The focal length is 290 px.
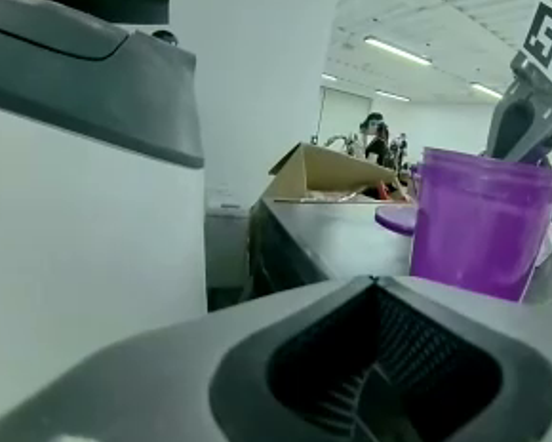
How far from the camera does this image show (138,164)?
7.52 inches

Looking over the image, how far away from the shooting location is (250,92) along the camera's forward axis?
136.0cm

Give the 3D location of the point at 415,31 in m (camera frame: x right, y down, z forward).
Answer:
(1.633, -2.301, 2.704)

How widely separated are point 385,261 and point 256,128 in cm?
121.6

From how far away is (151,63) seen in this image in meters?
0.207

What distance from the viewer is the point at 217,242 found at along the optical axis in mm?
1109

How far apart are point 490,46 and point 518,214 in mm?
3911

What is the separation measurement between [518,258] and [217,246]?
99.5 cm

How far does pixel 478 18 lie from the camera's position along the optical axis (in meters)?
1.993

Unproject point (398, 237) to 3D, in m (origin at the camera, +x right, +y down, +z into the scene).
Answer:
(0.207, 0.035, 0.476)

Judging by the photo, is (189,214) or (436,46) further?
(436,46)

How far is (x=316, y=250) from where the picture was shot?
0.398 metres

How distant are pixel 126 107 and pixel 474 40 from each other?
3.941 m

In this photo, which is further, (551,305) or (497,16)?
(497,16)

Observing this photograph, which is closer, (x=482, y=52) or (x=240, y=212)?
(x=240, y=212)

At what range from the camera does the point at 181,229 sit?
9.93 inches

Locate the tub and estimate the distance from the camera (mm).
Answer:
(480, 221), 219 mm

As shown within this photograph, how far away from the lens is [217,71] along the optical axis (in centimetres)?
126.1
